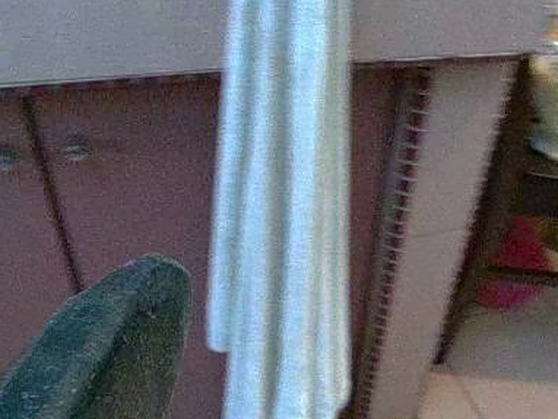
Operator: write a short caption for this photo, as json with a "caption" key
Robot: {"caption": "a pale cloth hanging over a counter edge in front of dark reddish-brown cabinet doors"}
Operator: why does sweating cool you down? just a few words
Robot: evaporation carries heat away
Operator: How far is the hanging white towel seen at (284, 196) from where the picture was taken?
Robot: Around 48.7 centimeters.
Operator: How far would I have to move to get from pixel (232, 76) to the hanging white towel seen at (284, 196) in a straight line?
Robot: Somewhere around 10.4 centimeters.
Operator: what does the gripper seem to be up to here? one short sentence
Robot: it seems to be reaching toward a hanging cloth, maybe to grab or move it.
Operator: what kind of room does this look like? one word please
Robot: kitchen
